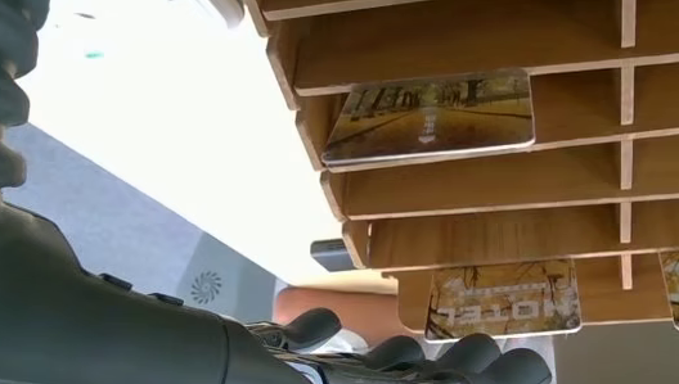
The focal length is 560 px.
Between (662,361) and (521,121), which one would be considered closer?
(521,121)

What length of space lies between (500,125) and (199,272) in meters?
1.474

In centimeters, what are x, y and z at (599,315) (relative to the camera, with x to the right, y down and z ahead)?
(10.1, 4.8, 20.4)

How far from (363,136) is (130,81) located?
217 mm

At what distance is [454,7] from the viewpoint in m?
0.169

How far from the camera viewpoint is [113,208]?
2.288m

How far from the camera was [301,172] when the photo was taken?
405 mm

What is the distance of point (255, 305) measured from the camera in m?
1.514

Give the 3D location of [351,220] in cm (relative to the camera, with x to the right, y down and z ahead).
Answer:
(0.5, 1.1, 21.4)

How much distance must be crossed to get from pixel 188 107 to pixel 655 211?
0.258m

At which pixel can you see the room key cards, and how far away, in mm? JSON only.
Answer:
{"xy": [430, 117], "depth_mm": 144}

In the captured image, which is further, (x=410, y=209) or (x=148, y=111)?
(x=148, y=111)

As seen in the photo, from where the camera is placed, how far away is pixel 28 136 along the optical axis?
1.869 meters

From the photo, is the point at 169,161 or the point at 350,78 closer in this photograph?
the point at 350,78

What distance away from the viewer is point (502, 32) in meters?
0.157

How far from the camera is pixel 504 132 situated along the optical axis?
0.129 m

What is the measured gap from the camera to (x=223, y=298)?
1.466 m

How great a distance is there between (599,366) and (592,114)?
22.6cm
